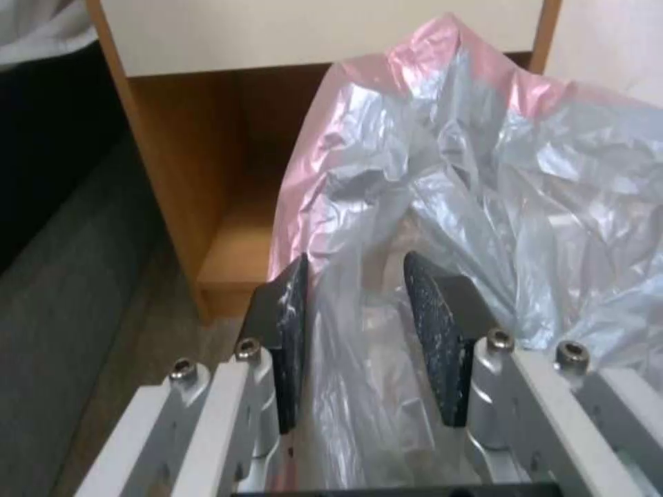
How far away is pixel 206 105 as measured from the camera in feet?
1.555

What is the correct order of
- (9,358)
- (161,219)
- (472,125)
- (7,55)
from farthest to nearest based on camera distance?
(161,219) > (9,358) > (7,55) > (472,125)

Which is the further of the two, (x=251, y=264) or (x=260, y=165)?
(x=260, y=165)

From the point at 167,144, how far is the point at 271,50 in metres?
0.166

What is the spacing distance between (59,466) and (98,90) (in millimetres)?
338

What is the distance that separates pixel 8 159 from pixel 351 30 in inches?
12.85

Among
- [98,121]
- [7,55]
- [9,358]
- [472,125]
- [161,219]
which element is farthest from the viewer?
[161,219]

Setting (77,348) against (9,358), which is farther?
(77,348)

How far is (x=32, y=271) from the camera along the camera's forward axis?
35.7 cm

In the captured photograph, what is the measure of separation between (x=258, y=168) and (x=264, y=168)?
0.010 meters

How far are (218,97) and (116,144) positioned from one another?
0.153 metres

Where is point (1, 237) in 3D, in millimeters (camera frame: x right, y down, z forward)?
(-304, -12, 306)

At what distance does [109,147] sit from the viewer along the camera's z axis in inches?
17.11

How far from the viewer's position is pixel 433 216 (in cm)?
13.4

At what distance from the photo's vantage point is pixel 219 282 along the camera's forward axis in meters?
0.454

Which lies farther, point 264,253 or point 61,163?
point 264,253

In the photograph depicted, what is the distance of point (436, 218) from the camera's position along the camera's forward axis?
134 mm

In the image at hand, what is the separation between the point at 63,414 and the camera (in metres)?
0.395

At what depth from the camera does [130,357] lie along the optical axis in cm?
46.9

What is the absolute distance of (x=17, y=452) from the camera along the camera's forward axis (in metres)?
0.342

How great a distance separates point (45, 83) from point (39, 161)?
5.9cm

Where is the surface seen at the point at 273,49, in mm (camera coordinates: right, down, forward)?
(-52, -135, 295)

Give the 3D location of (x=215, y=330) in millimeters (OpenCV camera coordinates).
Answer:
(-167, 83, 483)
